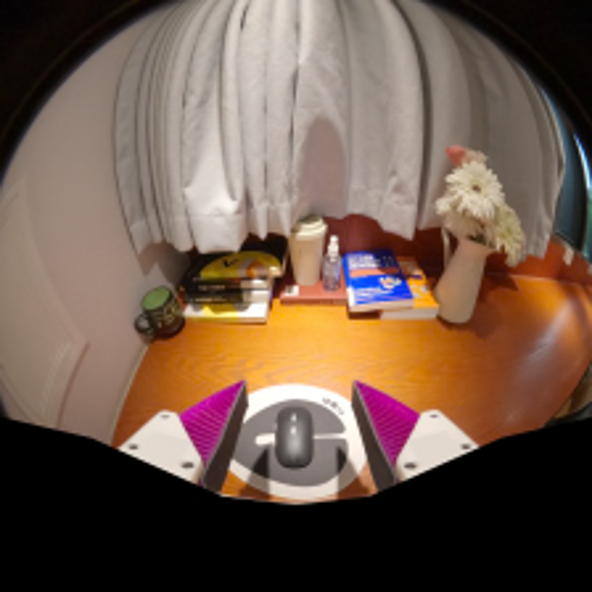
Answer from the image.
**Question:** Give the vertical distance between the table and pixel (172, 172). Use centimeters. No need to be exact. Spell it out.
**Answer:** Thirty-five centimetres.

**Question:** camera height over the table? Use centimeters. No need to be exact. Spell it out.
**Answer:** Thirty-nine centimetres.

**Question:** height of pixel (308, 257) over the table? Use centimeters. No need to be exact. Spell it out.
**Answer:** Eleven centimetres.

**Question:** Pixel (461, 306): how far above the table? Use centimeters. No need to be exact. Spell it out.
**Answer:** Five centimetres.

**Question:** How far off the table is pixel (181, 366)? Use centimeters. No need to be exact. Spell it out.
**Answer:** Zero centimetres.

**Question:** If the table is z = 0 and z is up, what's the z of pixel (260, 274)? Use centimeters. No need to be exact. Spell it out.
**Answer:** Eight centimetres.

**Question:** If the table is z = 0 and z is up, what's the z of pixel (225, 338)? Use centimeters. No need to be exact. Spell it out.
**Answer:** Zero centimetres.

